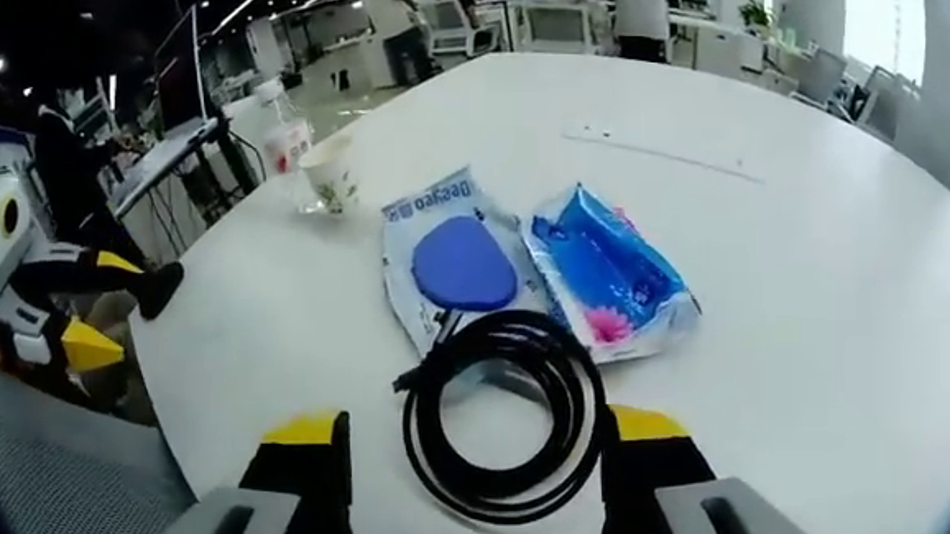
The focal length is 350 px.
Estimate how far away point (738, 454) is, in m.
0.14
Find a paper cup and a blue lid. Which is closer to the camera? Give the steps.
Paper cup: pixel (329, 174), depth ≈ 33.3 cm
Blue lid: pixel (454, 267), depth ≈ 28.1 cm
Comparison: 28.1 < 33.3
Answer: blue lid
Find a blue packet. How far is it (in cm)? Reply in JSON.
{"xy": [607, 271], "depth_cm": 23.2}
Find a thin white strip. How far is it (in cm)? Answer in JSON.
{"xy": [659, 150], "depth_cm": 39.3}
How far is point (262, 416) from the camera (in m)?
0.21
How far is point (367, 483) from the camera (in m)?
0.17
